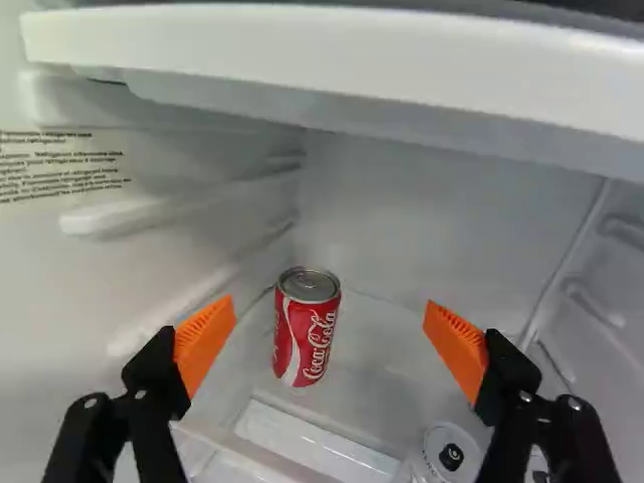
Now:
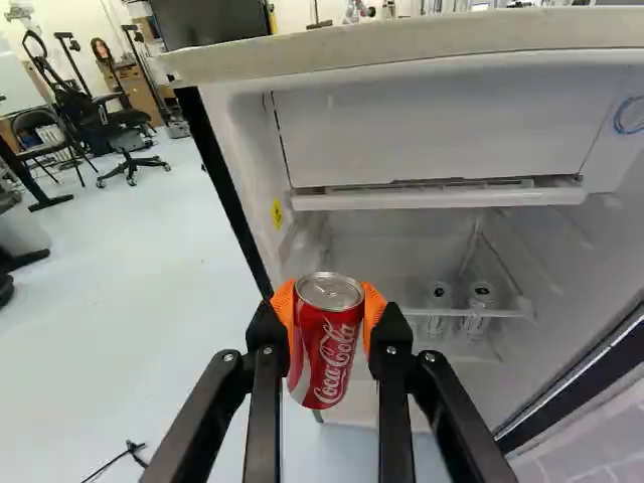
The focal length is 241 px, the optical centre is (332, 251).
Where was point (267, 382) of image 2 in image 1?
on the gripper
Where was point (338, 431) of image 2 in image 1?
out of view
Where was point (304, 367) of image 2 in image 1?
moved
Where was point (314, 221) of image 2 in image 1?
[228, 215]
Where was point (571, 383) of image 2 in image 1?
out of view
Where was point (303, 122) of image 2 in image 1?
out of view
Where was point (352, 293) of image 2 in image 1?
moved
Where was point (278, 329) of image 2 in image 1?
on the gripper
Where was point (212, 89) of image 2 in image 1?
out of view
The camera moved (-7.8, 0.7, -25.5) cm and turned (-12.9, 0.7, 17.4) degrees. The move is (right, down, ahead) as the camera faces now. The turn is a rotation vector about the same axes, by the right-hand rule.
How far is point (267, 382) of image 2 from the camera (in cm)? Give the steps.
In image 1: it moves with the camera, so can't triangulate
Depth by eye ≈ 10.9 cm
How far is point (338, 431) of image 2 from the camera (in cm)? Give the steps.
In image 1: out of view, so can't triangulate
Depth by eye ≈ 63.5 cm
